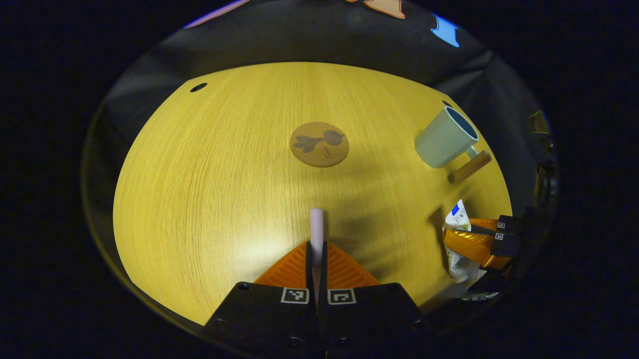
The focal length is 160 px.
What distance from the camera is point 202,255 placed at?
0.441ft

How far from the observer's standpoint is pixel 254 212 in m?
0.168

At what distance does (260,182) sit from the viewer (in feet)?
0.601

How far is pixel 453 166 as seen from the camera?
0.251 metres

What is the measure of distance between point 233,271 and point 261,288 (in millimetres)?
103

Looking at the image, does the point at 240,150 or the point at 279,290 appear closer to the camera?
the point at 279,290

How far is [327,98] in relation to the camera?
0.272m

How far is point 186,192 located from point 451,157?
1.353 feet

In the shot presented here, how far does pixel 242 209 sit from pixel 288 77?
354 mm

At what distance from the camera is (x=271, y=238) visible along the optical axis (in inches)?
6.22

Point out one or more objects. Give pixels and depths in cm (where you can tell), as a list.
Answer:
- cup (444, 139): 18.6 cm
- pale toothbrush (316, 228): 14.0 cm
- tube (457, 215)
- wooden table (209, 175): 17.8 cm
- round cork coaster (319, 143)

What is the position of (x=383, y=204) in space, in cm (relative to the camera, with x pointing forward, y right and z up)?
(19.2, 8.2, -3.4)

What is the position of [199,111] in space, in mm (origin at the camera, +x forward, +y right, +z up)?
(234, -250, 167)

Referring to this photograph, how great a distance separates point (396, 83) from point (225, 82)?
513mm

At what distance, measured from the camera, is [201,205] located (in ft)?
0.527

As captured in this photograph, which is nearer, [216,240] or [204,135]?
[216,240]

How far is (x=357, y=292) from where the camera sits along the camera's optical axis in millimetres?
67
